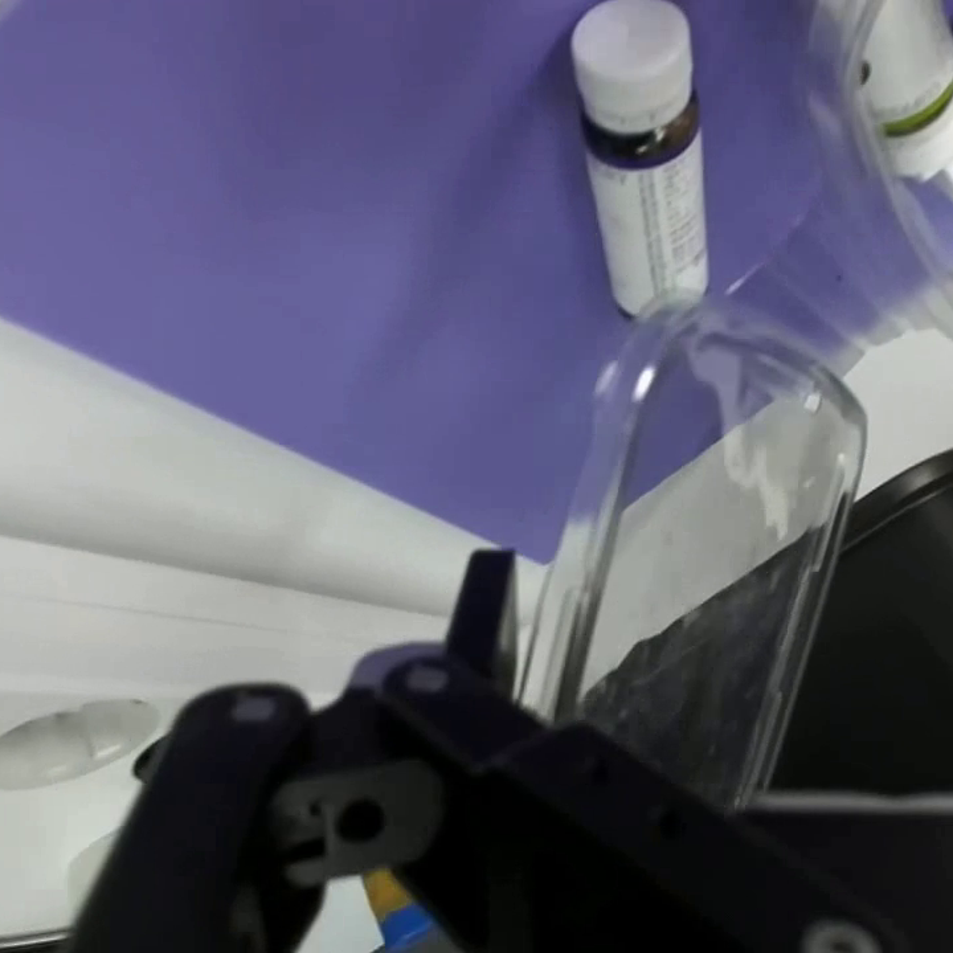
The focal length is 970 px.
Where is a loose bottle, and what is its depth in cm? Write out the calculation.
Pixel: (649, 197)
Opposite edges: (586, 163), (700, 148)
Apparent size = sqrt((700 - 586)**2 + (163 - 148)**2) = 115 px
True size ~ 2.3 cm
Depth = focal length * true size / apparent size = 970 * 2.3 / 115 = 19.4 cm
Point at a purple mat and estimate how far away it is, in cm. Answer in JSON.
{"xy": [307, 265], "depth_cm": 20.3}
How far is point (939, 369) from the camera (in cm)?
41.5
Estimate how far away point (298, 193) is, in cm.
18.8
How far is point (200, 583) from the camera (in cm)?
27.1
